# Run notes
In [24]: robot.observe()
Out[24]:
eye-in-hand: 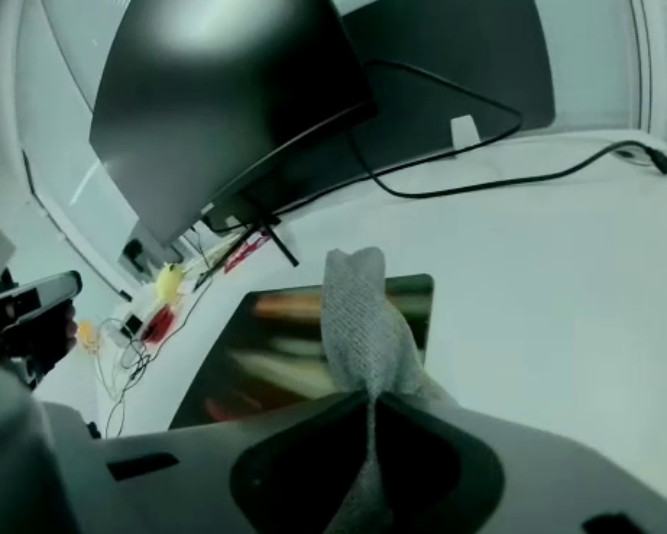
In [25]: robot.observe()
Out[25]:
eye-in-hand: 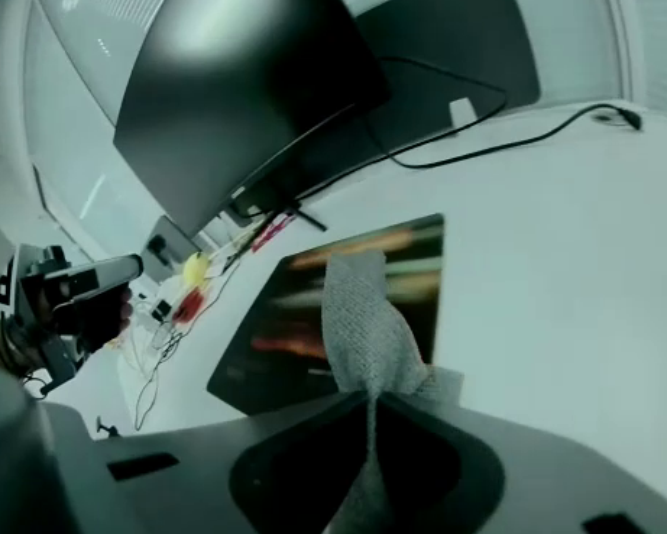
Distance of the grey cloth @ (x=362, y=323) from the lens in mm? 124
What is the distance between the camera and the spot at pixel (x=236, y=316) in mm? 306
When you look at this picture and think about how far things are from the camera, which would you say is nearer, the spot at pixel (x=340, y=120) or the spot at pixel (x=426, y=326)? spot at pixel (x=426, y=326)
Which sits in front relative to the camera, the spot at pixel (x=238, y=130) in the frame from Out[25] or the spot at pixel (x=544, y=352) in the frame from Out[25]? spot at pixel (x=544, y=352) in the frame from Out[25]
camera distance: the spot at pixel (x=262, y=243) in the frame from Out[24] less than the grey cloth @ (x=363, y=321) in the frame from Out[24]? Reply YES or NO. NO
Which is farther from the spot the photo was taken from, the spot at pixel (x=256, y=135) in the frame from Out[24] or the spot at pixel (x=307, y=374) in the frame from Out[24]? spot at pixel (x=256, y=135) in the frame from Out[24]
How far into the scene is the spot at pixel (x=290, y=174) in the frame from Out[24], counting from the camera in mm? 451
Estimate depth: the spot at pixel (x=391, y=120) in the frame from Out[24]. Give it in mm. 310
